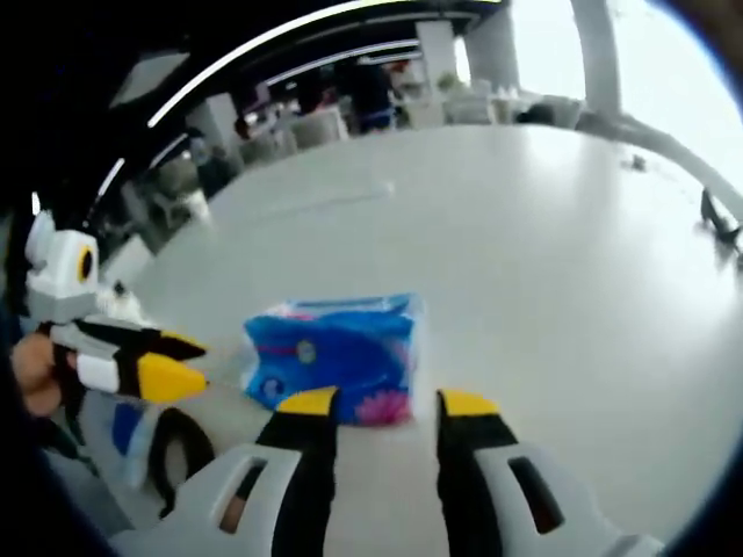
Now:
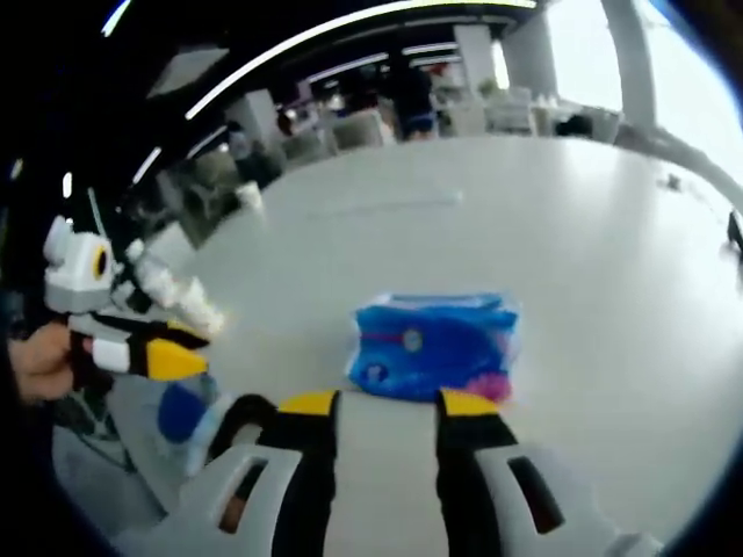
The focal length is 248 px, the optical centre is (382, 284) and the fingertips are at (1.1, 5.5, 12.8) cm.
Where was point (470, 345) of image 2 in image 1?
[367, 355]
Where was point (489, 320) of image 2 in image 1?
[383, 329]
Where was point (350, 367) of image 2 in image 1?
[248, 381]
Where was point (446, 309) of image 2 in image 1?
[342, 316]
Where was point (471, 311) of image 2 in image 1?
[375, 317]
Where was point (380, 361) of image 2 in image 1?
[276, 375]
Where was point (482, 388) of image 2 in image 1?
[380, 406]
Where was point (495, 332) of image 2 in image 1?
[392, 341]
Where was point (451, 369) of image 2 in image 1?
[348, 383]
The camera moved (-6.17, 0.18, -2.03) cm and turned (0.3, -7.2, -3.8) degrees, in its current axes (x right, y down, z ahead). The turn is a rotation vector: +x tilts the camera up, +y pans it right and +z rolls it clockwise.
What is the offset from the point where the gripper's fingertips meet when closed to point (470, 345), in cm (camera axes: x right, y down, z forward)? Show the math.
Match in image 1: (367, 355)
Lens distortion: too large to triangulate
Depth ≈ 17.7 cm
Right of the camera ≈ 6.7 cm
Down from the camera ≈ 4.7 cm
Offset = (right, down, depth) - fingertips = (6.7, 4.7, 17.7) - (1.1, 5.5, 12.8) = (5.6, -0.8, 4.9) cm
Would closing now pinch that exact spot? no
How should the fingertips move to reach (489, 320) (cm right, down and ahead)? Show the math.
Match in image 1: (383, 329)
Lens distortion: too large to triangulate
Depth ≈ 17.3 cm
Right of the camera ≈ 8.0 cm
Down from the camera ≈ 2.8 cm
Offset = (right, down, depth) - fingertips = (8.0, 2.8, 17.3) - (1.1, 5.5, 12.8) = (6.9, -2.7, 4.5) cm
Would closing now pinch that exact spot? no
